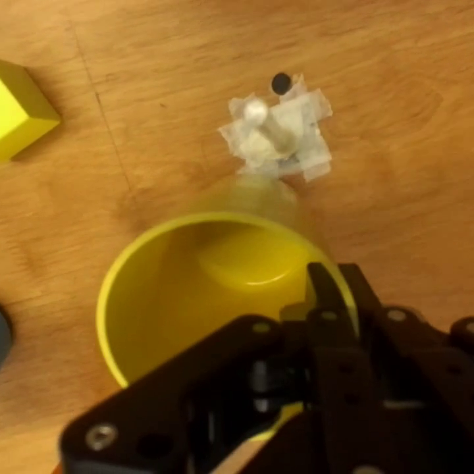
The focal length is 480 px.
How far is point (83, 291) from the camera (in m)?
0.248
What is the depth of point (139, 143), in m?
0.221
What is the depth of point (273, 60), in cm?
20.7
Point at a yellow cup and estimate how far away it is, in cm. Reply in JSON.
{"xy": [211, 268], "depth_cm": 21.2}
